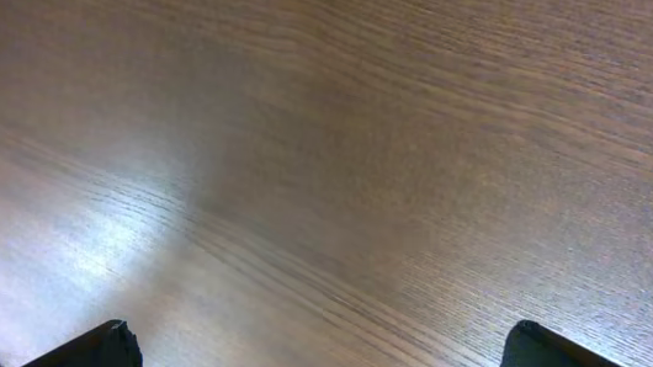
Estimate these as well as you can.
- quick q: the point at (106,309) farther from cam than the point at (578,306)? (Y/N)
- Y.
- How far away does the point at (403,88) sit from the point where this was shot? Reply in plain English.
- The distance from the camera to the point at (403,88) is 24.5 centimeters.
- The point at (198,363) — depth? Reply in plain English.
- Relative to the camera, the point at (198,363) sits at a depth of 35.8 centimeters.
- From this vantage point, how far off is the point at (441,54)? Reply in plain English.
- The photo places the point at (441,54) at a depth of 23.4 centimeters.
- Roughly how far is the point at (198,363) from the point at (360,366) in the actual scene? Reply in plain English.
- The point at (360,366) lies at a distance from the point at (198,363) of about 15.9 centimeters.
